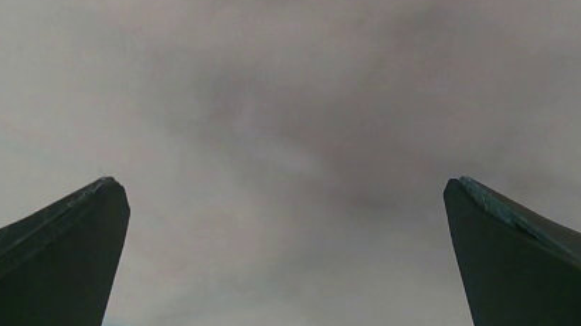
How far should the end effector advance along its axis to be level with the white cloth seen at (x=285, y=2)?
(A) 315 mm
(B) 182 mm
(C) 105 mm
(D) 61 mm

D

Determine whether the gripper is lined up with the white cloth seen at (x=285, y=2) to a tolerance of 26 mm.
(A) Yes
(B) No

A

